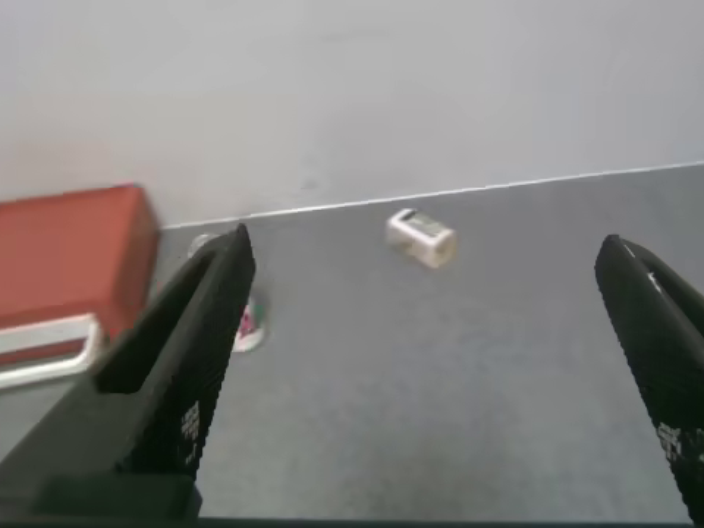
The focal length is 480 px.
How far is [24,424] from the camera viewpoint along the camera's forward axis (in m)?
0.498

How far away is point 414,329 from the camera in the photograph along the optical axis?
0.537 meters

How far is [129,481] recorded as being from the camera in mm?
64

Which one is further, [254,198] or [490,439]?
[254,198]

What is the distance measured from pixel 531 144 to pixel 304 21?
1.182 feet

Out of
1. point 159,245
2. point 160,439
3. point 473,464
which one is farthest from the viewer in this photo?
point 159,245

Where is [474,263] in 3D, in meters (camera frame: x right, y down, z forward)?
(0.159, -0.001, 0.605)

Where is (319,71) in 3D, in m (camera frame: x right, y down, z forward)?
(-0.039, -0.236, 0.590)

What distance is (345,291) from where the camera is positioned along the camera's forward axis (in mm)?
591

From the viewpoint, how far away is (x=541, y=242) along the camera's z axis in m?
0.621

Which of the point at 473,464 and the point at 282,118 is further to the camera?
the point at 282,118

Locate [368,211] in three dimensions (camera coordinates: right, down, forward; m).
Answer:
(0.026, -0.076, 0.703)

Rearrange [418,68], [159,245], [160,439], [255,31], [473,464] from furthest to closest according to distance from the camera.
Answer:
[159,245], [418,68], [255,31], [473,464], [160,439]

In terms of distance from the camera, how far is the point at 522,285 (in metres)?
0.569

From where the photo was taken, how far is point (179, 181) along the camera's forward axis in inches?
26.33

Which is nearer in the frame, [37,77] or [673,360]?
[673,360]

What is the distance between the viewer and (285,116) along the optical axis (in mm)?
624

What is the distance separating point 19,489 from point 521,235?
638 millimetres

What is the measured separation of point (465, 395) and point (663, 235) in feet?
1.238

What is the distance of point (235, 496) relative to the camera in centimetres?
42.4

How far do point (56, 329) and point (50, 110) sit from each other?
0.868ft

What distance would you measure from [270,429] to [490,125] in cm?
48.8

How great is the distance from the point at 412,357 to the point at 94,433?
18.04 inches
